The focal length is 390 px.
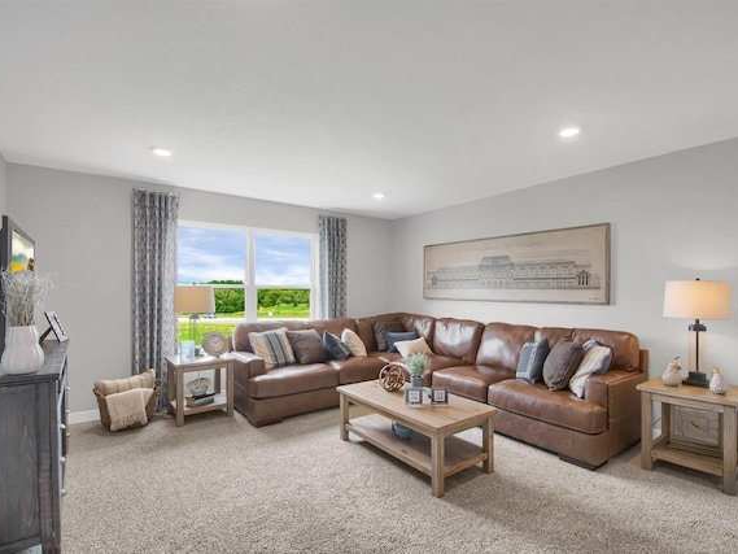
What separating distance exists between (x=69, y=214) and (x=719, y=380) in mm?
5611

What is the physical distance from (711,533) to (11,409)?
11.9 ft

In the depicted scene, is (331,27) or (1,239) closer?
(331,27)

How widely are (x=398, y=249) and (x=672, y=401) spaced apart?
416 centimetres

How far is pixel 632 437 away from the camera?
3.14m

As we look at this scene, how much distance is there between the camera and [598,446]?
280 centimetres

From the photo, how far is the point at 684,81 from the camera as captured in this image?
2099 mm

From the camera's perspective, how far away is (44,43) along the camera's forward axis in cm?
188

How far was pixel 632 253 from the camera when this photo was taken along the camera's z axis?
352 centimetres

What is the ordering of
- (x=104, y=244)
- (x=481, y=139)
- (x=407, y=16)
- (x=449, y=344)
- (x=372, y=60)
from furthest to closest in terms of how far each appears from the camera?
(x=449, y=344), (x=104, y=244), (x=481, y=139), (x=372, y=60), (x=407, y=16)

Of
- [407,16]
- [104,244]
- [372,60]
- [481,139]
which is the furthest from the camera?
[104,244]

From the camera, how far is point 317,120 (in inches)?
105

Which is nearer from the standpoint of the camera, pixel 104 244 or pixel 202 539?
pixel 202 539

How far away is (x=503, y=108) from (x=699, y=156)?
1937 mm

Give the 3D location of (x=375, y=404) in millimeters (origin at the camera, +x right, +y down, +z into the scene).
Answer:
(54, 977, 3017)

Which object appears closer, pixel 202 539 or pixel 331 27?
pixel 331 27

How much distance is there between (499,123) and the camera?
2.69 metres

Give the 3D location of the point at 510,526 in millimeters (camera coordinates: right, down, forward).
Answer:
(791, 1389, 2165)

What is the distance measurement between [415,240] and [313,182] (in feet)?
7.26

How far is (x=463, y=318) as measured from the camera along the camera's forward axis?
5.16 m

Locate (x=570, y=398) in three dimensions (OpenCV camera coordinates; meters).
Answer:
(1.59, 0.96, 3.04)

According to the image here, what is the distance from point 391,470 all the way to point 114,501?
69.7 inches

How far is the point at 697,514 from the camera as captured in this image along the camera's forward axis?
2230mm
